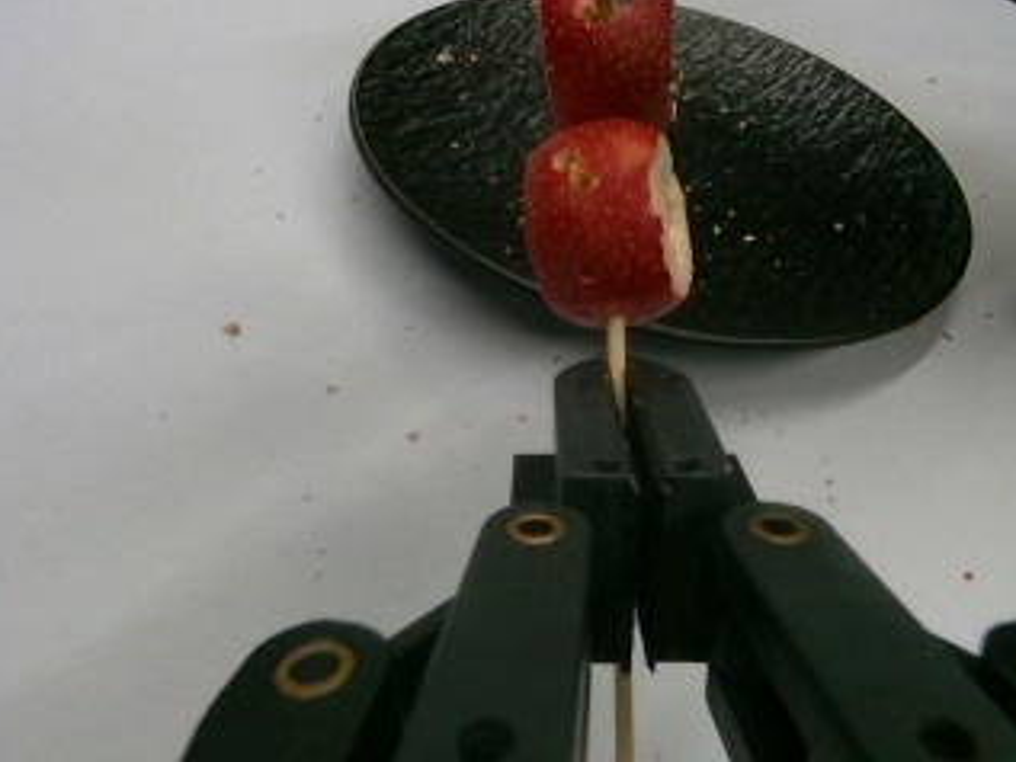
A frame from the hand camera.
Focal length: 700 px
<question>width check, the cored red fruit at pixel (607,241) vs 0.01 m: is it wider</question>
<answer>Yes.</answer>
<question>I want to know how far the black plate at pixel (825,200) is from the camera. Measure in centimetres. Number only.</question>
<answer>24.2</answer>
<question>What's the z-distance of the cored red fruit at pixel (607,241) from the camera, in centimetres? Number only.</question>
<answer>8.3</answer>
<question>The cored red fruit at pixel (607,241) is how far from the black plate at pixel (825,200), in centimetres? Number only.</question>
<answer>18.9</answer>
